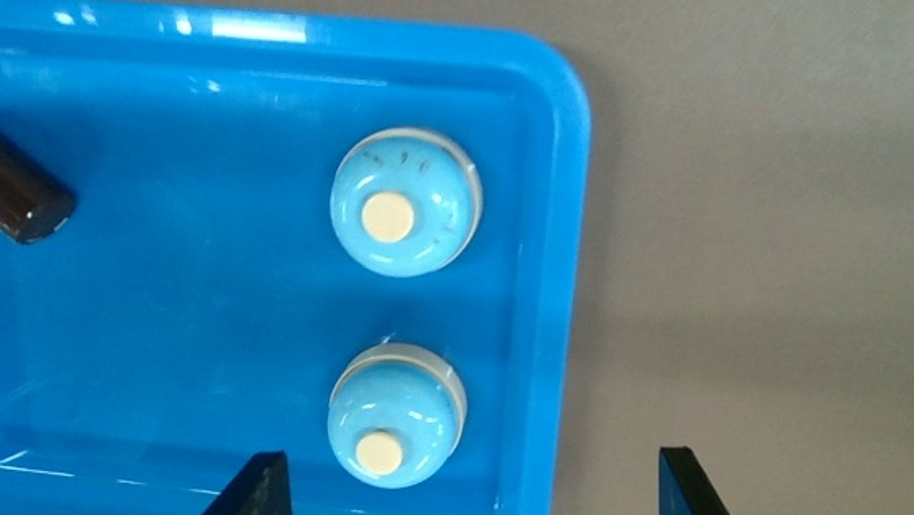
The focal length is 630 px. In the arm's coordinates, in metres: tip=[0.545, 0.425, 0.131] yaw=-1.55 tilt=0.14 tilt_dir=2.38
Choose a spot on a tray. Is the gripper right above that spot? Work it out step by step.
Tray: at (177, 333)
Where the gripper would land: (515, 304)
Offset right in the image ≈ -0.166 m
Offset up in the image ≈ -0.020 m
Image right, in the arm's axes = (cos(yaw), sin(yaw)) = (cos(-1.55), sin(-1.55)) = (0.021, -1.000)
Image up, in the arm's axes = (-sin(yaw), cos(yaw)) = (1.000, 0.021)
Move = offset right · image right + offset up · image up = -0.166 · (0.021, -1.000) + (-0.020) · (1.000, 0.021) = (-0.023, 0.166) m
New position = tip + move = (0.545, 0.425) + (-0.023, 0.166) = (0.522, 0.591) m
Length of the move = √((-0.023)² + 0.166²) = 0.168 m
Lined up (within 0.02 m)? 0.168 ≥ 0.02, so no
